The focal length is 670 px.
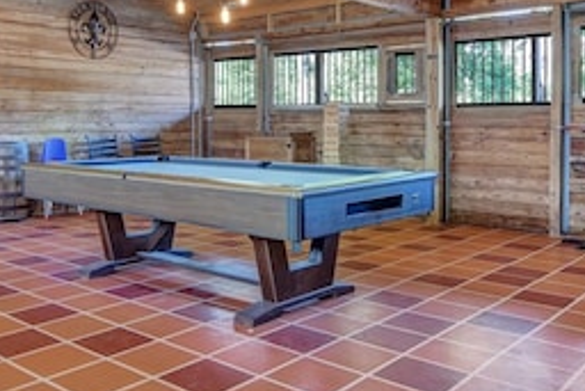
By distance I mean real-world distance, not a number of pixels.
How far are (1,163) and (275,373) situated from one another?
5296 mm

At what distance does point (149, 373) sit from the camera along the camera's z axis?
308cm

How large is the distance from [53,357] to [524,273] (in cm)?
364

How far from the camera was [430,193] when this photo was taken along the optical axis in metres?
4.42

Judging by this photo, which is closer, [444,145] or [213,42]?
[444,145]

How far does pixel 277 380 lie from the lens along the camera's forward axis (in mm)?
3088

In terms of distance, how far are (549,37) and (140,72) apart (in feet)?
16.3

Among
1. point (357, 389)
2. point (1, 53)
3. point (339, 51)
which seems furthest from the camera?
point (339, 51)

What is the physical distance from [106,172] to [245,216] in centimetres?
133

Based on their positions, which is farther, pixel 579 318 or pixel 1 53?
pixel 1 53

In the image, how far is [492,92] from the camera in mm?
7496

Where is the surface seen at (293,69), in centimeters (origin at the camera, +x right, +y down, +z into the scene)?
(-2, -174, 904)

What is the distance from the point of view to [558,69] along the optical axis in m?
6.90

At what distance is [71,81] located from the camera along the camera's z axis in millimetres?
7937

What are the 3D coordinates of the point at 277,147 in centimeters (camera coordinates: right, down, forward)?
(-21, -61, 813)

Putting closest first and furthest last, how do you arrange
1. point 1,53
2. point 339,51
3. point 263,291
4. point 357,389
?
point 357,389 → point 263,291 → point 1,53 → point 339,51

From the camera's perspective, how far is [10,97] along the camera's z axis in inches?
286

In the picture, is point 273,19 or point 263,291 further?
point 273,19

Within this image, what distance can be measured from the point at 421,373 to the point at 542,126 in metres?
4.59

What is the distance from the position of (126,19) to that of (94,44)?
660 mm

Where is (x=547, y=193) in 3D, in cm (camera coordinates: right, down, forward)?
(250, -7, 715)

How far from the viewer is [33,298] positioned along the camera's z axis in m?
4.20

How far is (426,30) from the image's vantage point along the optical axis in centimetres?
765
